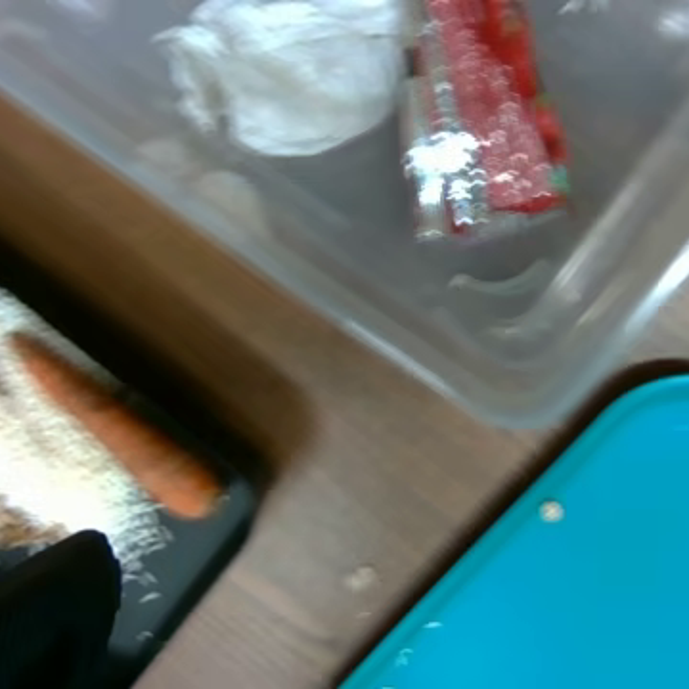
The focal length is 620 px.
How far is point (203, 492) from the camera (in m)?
0.28
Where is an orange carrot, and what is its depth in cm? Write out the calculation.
Position in the image: (169, 471)
Edge pixels: (12, 335), (211, 509)
Span in pixels = sqrt((211 - 12)^2 + (509 - 335)^2) = 264 px
Actual span ≈ 13.0 cm
Distance from the camera = focal length * actual span / span in pixels = 620 * 13.0 / 264 = 30.5 cm
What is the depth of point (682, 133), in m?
0.26
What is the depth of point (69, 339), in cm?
29.6
